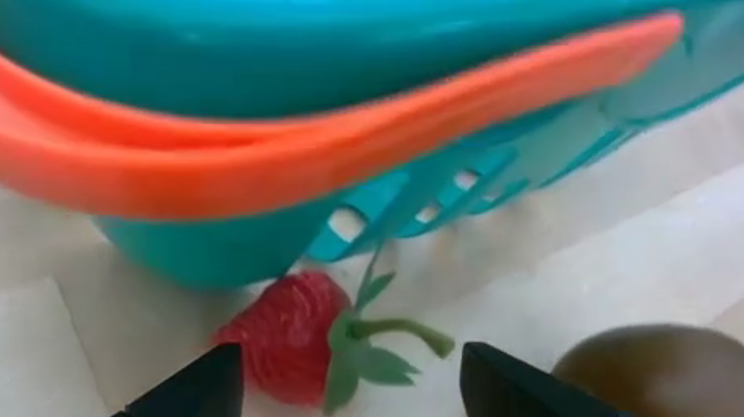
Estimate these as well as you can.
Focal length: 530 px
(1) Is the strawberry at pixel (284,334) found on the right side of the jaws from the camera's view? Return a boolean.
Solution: False
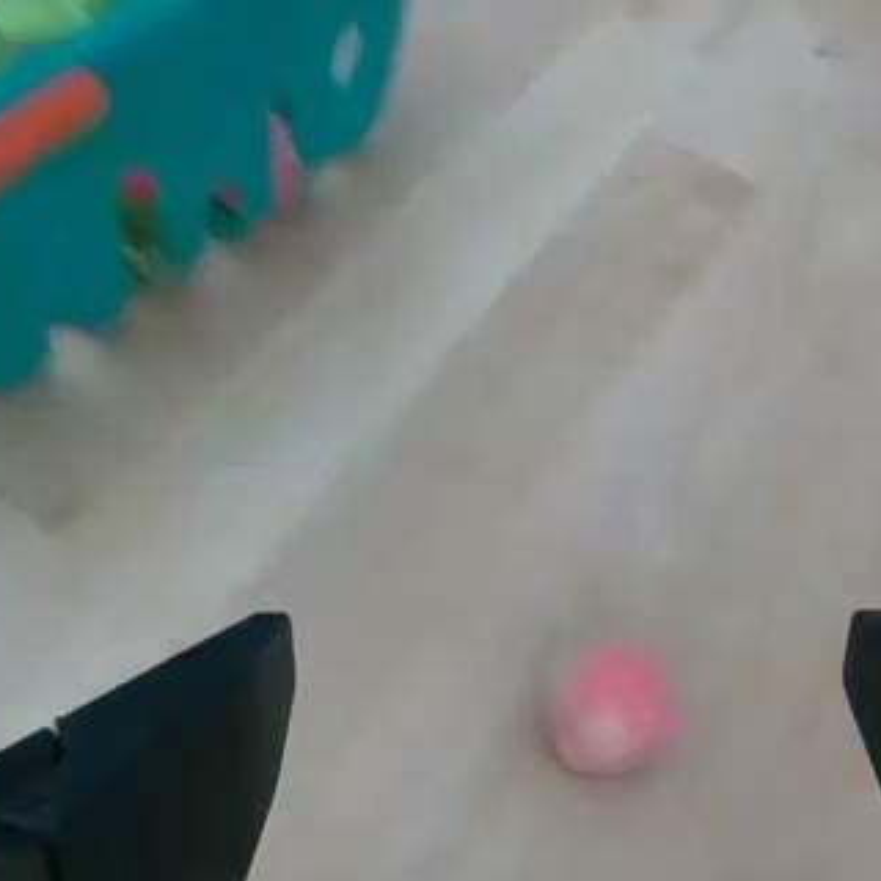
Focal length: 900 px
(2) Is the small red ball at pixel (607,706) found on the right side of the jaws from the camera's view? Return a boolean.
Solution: True
